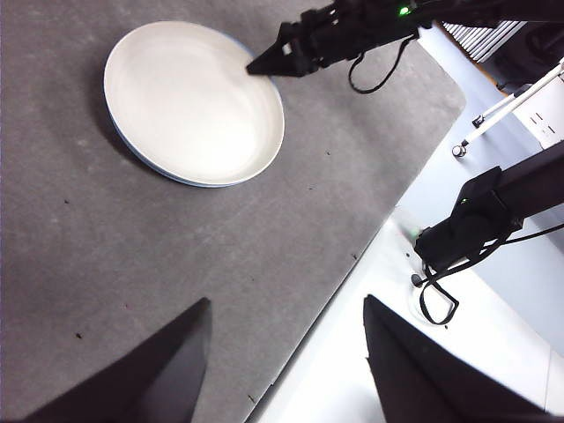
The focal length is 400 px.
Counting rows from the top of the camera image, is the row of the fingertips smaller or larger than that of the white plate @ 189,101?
The row number is larger for the fingertips.
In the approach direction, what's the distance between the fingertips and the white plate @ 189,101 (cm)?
Something like 40.6 cm.
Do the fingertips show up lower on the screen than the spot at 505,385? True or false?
False.
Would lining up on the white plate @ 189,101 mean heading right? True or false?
false
